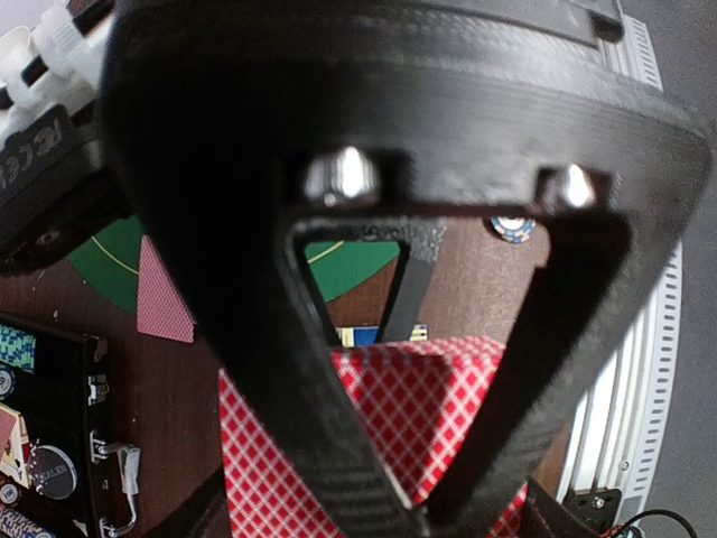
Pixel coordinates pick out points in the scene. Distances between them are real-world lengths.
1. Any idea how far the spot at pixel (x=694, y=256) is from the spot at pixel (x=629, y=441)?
From the spot at pixel (x=694, y=256) to the spot at pixel (x=629, y=441) it is 8.4 in.
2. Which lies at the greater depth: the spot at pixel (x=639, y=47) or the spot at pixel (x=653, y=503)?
Of the spot at pixel (x=639, y=47) and the spot at pixel (x=653, y=503), the more distant from the viewpoint is the spot at pixel (x=639, y=47).
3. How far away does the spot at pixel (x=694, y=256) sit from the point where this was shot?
The estimated depth of the spot at pixel (x=694, y=256) from the camera is 12.3 in.
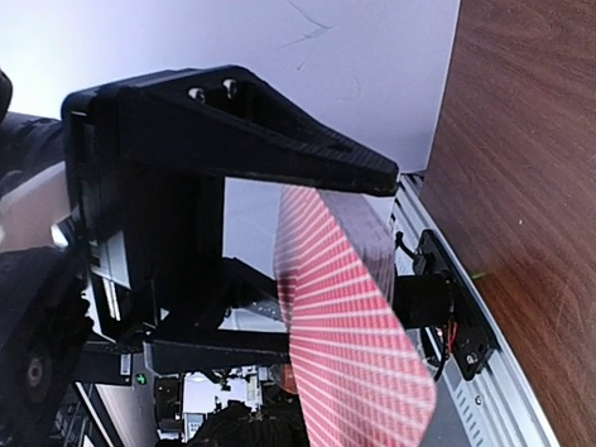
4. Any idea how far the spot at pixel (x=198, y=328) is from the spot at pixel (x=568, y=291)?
From the spot at pixel (x=198, y=328) to the spot at pixel (x=568, y=291) it is 11.4 in.
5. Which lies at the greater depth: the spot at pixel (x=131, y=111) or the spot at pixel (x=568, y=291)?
Of the spot at pixel (x=131, y=111) and the spot at pixel (x=568, y=291), the more distant from the viewpoint is the spot at pixel (x=568, y=291).
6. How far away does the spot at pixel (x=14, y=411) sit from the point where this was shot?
The estimated depth of the spot at pixel (x=14, y=411) from the camera is 2.8 in.
